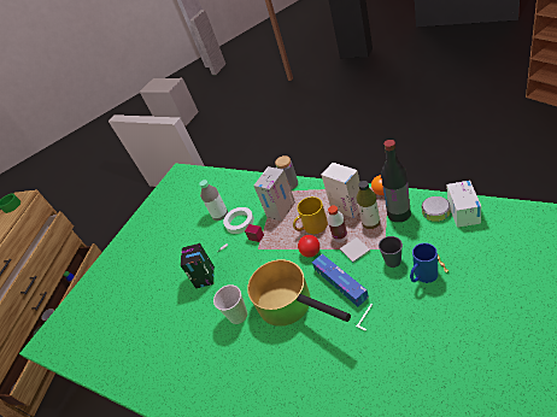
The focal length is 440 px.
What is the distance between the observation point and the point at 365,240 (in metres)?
1.43

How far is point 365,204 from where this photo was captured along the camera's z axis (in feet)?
4.52

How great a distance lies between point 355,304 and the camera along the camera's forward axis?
1.28 m

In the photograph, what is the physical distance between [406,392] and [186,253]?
0.75 metres

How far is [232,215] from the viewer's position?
65.43 inches

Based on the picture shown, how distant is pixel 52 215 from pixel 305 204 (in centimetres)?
165.0

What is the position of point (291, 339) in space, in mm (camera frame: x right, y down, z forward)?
(35, 368, 1267)

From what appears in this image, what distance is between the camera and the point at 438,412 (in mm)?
1041

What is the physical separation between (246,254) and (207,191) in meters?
0.27

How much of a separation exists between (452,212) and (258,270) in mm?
630

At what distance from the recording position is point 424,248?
1262mm

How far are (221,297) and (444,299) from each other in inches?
24.85

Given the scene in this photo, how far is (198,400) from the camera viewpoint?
1.22 m

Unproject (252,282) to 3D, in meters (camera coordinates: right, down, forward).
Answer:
(-0.078, 0.222, 1.341)

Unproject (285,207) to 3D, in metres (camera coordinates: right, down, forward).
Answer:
(0.023, -0.002, 1.588)

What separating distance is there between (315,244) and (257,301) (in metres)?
0.25

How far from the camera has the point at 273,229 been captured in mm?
1578

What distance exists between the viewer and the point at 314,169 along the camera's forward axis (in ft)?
9.69
